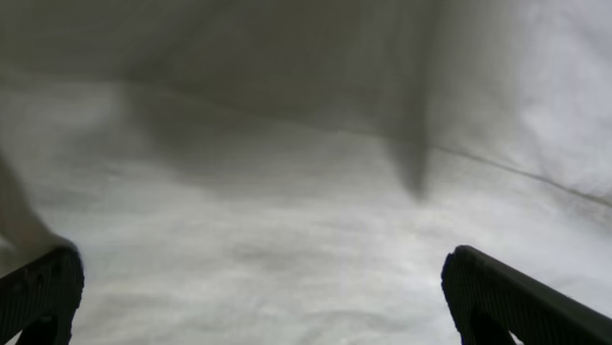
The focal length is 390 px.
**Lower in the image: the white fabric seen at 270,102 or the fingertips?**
the fingertips

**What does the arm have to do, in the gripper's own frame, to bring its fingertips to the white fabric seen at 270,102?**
right by 2 millimeters, then up by 38 millimeters, then forward by 15 millimeters

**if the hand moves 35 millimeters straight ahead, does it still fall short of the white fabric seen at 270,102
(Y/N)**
N

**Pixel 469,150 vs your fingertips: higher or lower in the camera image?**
higher

